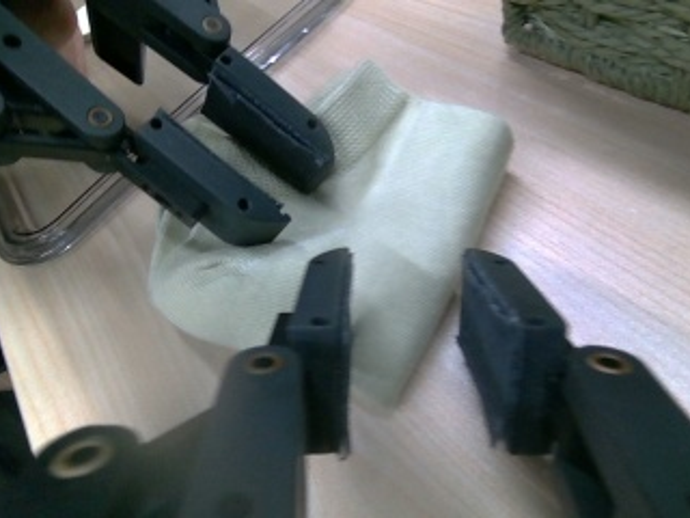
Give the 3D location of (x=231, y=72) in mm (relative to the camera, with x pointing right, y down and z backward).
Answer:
(-30, -50, -127)

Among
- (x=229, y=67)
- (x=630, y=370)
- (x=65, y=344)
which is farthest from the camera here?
(x=65, y=344)

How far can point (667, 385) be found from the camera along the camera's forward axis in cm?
9.4

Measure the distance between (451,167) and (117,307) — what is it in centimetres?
12.6

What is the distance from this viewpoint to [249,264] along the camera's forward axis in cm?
10.5

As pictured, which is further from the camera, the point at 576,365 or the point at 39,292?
the point at 39,292

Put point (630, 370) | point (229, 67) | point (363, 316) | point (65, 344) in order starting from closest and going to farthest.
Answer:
point (630, 370) < point (363, 316) < point (229, 67) < point (65, 344)

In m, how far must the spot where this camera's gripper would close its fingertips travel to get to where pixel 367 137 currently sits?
0.043

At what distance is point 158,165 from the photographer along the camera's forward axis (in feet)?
0.376

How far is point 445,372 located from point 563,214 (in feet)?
0.173

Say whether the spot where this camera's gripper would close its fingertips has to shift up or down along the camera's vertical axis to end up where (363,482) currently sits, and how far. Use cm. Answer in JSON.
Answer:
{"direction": "down", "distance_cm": 4.6}

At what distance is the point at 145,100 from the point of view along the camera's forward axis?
0.223m

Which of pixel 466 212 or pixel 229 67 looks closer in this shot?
pixel 466 212

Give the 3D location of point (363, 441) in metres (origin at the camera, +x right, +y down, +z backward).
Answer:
(0.005, 0.044, -0.113)

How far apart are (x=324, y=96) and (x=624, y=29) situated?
0.261 ft

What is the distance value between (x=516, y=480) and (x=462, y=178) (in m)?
0.066

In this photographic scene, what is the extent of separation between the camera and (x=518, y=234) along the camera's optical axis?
123 mm

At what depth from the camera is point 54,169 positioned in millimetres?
221

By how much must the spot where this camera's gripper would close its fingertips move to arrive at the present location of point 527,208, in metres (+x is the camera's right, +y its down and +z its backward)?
(0.036, -0.020, -0.013)

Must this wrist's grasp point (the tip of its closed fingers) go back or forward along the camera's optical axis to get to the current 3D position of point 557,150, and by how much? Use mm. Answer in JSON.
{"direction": "forward", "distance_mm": 18}

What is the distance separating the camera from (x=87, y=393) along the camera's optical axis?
153mm

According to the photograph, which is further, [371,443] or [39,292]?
[39,292]

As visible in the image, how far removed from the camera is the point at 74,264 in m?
0.186

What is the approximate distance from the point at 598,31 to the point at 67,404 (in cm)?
19.4

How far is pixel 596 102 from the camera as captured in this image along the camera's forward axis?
0.435ft

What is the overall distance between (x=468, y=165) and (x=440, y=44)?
3.37 inches

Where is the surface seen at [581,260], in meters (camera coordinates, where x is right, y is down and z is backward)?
(0.059, 0.000, -0.113)
